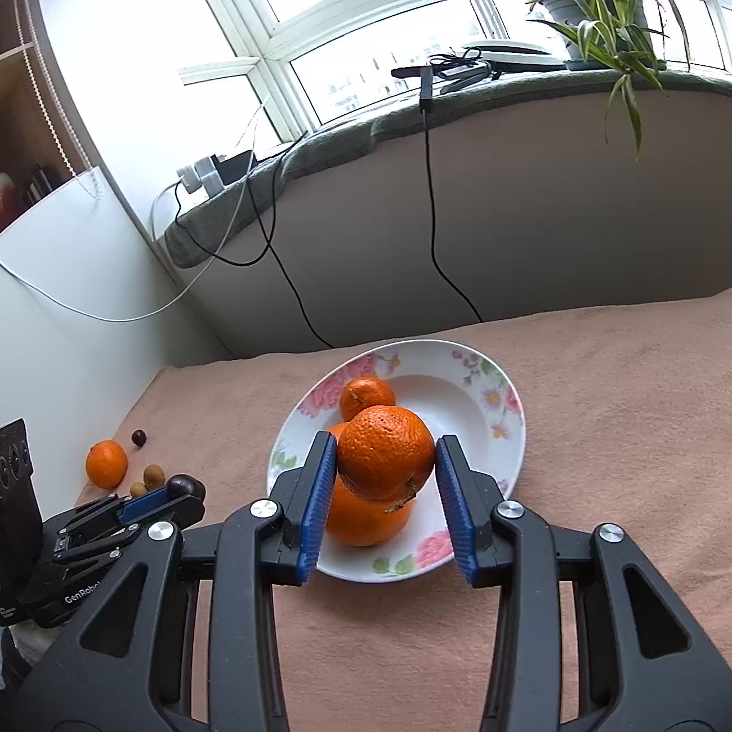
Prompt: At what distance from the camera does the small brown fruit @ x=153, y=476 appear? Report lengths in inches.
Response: About 12 in

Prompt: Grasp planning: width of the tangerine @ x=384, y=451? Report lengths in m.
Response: About 0.03 m

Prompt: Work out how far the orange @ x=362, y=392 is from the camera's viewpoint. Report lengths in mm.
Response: About 243 mm

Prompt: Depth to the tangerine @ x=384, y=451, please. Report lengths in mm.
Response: About 108 mm

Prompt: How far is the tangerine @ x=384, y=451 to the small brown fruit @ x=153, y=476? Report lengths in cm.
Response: About 34 cm

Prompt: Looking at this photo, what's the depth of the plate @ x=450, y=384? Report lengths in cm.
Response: About 25 cm

